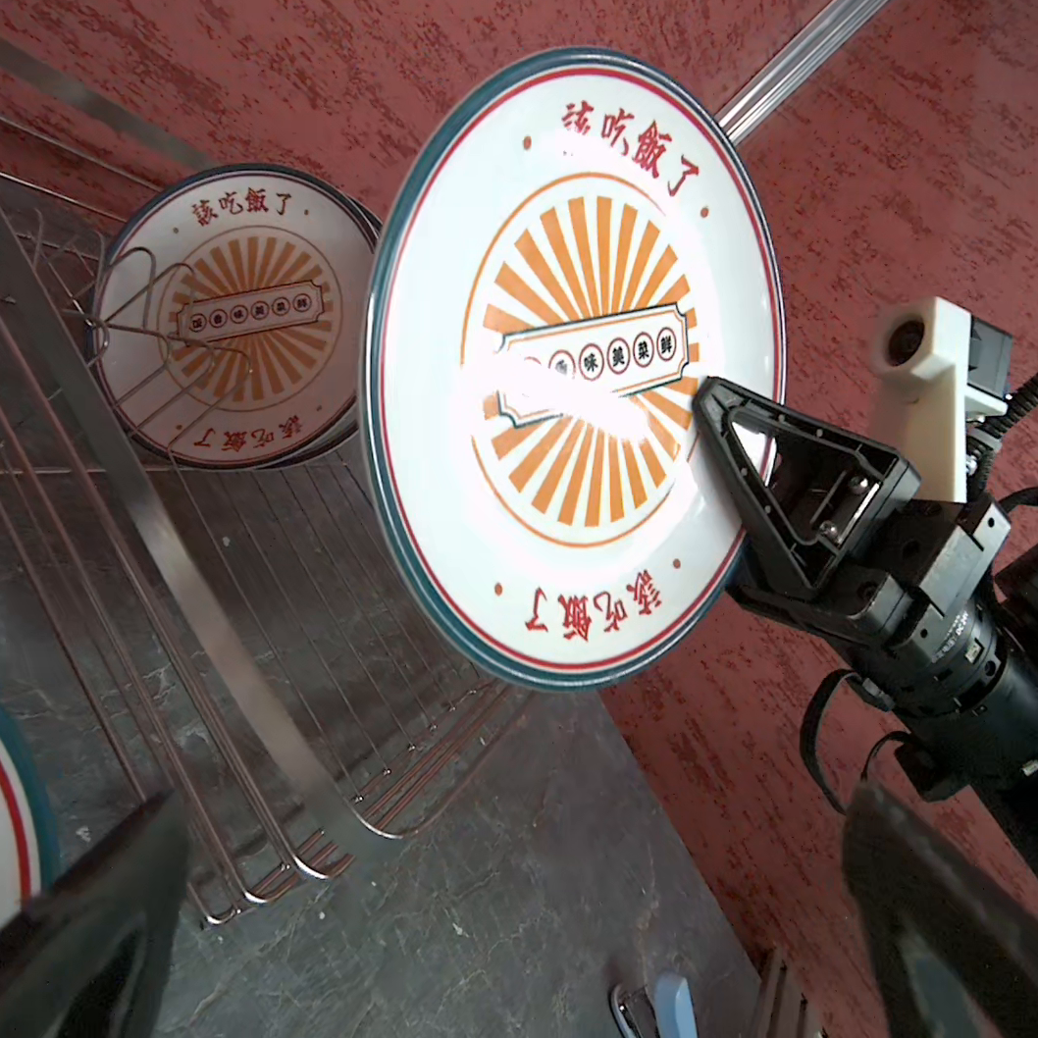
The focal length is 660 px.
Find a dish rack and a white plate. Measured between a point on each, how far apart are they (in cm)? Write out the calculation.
Dish rack: pixel (304, 636), depth ≈ 41.5 cm
White plate: pixel (233, 276), depth ≈ 40.8 cm
Difference in the image plane ≈ 21.3 cm
Depth difference = 41.5 − 40.8 = 0.7 cm
Straight-line distance = √(difference in the image plane² + depth difference²) = √(21.3² + 0.7²) = 21.3 cm
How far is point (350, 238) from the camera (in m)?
0.405
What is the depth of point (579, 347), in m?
0.212
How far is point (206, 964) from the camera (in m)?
0.253
